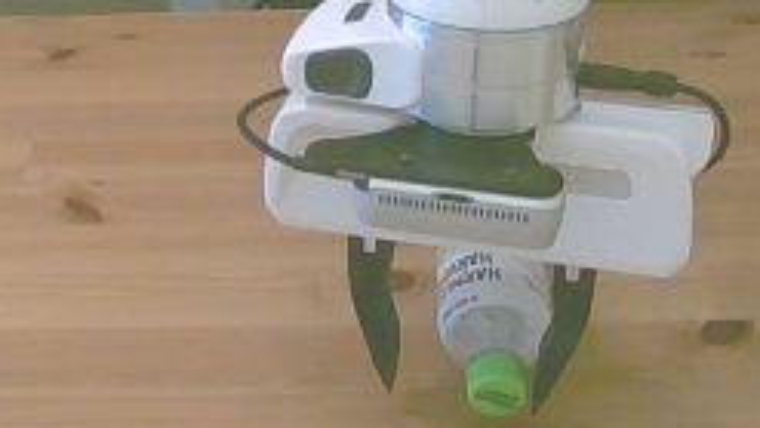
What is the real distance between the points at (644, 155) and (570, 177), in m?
0.035
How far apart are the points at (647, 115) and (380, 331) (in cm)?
18.0
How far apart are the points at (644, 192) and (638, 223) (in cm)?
1.6
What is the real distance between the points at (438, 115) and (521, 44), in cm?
4.9
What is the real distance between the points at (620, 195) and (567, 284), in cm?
5.9
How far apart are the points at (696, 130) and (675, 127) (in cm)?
1.2
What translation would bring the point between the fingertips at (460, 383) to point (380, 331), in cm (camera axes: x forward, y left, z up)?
-1.5, 4.2, 3.0
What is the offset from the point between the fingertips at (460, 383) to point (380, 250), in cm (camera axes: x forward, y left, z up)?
-3.6, 4.3, 7.3
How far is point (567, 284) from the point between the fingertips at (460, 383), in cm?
9.4
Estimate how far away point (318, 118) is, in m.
0.556
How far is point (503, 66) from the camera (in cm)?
49.5
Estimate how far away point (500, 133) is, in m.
0.525
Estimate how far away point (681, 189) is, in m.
0.524
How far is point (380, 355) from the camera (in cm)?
61.7
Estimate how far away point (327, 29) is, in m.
0.541
